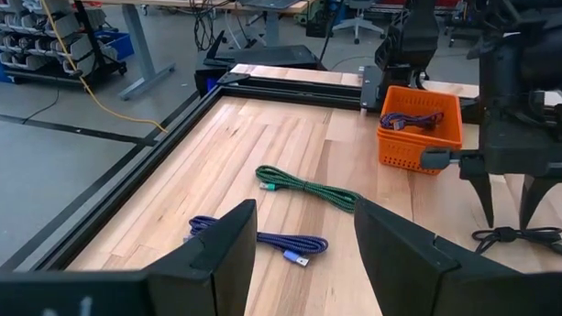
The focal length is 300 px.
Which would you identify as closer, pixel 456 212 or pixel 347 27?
pixel 456 212

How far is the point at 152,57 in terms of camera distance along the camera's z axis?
346.3cm

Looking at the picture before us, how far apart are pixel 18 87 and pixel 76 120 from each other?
1.108 metres

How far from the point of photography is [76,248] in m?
0.350

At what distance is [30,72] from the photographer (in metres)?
2.876

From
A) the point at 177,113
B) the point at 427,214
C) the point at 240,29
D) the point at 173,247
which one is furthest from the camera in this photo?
the point at 240,29

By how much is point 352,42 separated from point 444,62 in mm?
1085

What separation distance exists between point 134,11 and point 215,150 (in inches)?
107.79

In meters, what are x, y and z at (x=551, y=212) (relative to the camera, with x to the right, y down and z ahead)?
(0.360, 0.073, 0.390)

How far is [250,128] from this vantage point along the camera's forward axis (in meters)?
0.564

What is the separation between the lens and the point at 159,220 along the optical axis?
39.2cm

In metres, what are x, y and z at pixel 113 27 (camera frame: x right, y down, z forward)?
(-1.992, -1.555, 3.516)

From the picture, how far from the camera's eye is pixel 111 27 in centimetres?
339.4

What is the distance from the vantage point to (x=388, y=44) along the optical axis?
0.526 metres

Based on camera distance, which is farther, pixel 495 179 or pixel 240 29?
pixel 240 29

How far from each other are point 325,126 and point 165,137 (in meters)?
0.290

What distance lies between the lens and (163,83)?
293.1cm

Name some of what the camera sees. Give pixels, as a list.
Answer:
- orange bin [421,133]
